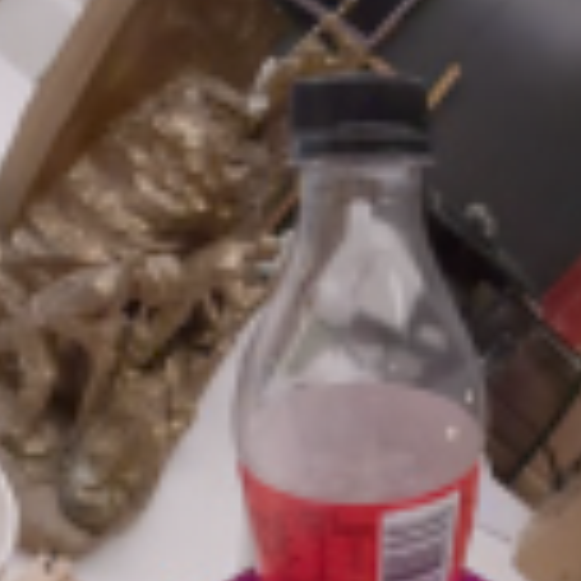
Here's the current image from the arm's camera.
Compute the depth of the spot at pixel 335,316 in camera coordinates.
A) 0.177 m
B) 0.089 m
B

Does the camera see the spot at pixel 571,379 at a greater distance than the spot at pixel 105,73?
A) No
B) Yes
B

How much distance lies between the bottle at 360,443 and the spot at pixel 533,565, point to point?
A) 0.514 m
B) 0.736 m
B

